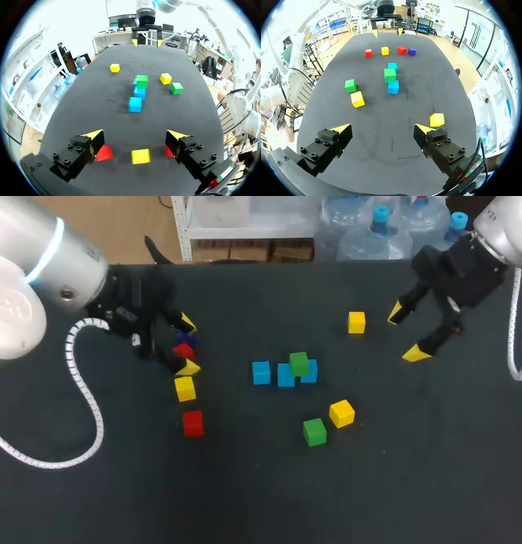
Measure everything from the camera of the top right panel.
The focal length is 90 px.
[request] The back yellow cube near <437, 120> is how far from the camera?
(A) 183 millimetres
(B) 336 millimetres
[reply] A
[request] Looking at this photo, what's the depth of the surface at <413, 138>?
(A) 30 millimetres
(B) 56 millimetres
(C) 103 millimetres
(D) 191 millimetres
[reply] D
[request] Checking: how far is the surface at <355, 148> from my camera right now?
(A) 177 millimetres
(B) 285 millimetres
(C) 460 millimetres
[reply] A
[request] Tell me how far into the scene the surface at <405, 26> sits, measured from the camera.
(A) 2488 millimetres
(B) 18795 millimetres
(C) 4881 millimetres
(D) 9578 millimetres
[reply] A
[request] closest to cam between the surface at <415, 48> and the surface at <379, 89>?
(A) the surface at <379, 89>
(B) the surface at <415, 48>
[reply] A
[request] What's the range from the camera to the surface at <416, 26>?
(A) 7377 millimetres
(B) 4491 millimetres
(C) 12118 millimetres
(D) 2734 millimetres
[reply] D
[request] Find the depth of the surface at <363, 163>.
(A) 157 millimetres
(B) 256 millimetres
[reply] A
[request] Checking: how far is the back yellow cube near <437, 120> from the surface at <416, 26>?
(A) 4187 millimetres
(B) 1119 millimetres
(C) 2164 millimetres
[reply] A
